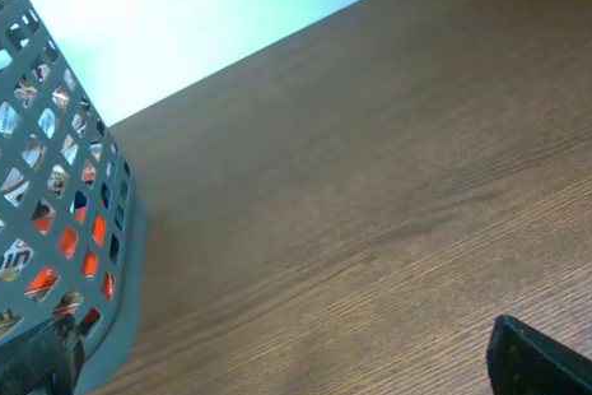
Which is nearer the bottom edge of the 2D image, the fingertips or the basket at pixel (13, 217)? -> the fingertips
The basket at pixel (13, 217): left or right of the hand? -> left
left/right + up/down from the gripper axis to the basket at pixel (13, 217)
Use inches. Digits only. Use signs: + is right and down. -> [-5.7, 1.4]
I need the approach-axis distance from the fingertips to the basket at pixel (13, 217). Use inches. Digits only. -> 4.6
